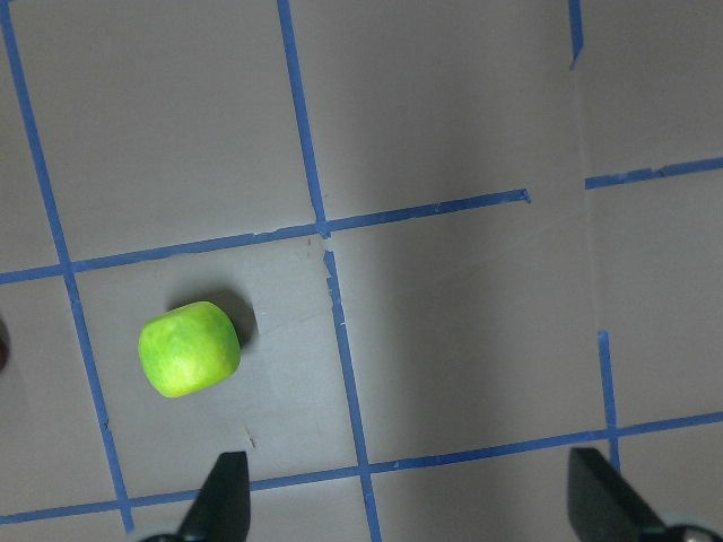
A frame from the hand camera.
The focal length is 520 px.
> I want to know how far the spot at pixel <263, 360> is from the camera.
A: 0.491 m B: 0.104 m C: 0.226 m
A
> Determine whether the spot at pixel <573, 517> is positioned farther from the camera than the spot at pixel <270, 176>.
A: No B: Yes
A
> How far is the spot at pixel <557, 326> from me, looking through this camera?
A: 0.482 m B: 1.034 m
A
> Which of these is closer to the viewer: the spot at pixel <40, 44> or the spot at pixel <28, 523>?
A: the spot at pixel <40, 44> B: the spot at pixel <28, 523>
A
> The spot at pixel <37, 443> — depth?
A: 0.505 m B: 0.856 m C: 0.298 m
A
